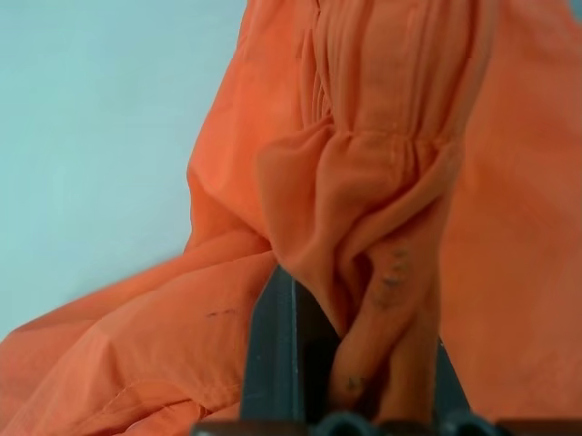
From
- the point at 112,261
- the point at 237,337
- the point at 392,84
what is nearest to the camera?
the point at 392,84

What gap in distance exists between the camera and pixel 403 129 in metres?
0.061

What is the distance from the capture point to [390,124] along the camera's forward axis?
6.2cm

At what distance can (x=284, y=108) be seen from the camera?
107mm

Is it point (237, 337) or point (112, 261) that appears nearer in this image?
point (237, 337)

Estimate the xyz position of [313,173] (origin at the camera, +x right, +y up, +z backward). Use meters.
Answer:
(0.004, 0.008, -0.066)

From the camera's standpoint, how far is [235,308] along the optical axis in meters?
0.087

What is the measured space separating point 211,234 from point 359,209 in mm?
68

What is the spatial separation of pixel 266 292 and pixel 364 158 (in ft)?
0.101

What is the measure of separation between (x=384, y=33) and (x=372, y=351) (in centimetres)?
5.3

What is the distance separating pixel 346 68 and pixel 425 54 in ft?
0.042

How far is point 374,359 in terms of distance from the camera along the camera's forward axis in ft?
0.199

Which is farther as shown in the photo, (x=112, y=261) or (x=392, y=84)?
(x=112, y=261)

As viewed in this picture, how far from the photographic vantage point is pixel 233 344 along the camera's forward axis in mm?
84

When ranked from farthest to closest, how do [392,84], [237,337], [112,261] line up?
[112,261] > [237,337] > [392,84]

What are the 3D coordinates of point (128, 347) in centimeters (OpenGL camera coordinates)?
(-4.4, -3.5, -9.6)

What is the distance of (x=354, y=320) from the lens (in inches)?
2.57

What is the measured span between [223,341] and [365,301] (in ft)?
0.134

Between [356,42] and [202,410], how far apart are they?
0.091m

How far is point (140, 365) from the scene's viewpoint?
9.5 cm

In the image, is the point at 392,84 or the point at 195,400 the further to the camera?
the point at 195,400

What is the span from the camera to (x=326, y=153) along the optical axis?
0.209 feet

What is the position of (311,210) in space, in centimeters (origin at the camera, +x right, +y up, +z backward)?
(0.4, 0.1, -6.5)
